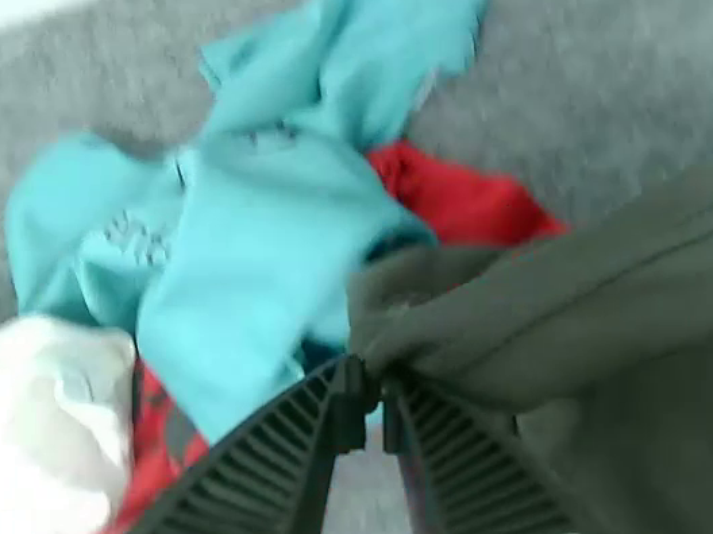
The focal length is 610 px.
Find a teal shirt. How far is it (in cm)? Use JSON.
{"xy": [241, 217], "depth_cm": 20.4}
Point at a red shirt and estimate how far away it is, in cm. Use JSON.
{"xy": [458, 204], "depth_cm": 25.7}
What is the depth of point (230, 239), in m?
0.204
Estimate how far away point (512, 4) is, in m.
0.294
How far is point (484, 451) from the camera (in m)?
0.101
